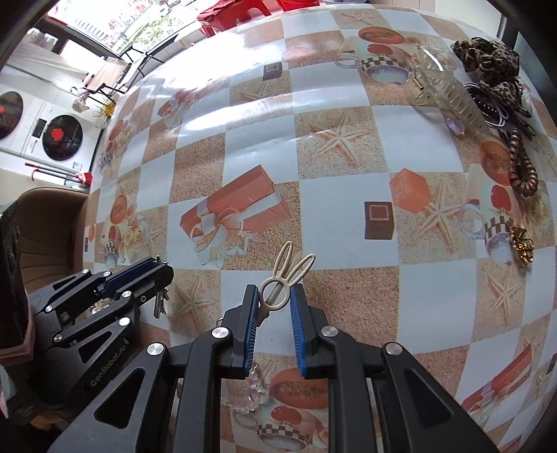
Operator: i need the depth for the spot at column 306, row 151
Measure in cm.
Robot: 15.3 cm
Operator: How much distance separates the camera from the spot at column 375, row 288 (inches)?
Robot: 5.0 in
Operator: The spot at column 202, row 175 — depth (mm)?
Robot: 186 mm
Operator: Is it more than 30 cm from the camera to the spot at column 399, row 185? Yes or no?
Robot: No
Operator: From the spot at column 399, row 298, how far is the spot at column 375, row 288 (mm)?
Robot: 19 mm
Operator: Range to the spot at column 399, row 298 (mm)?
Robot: 119 mm
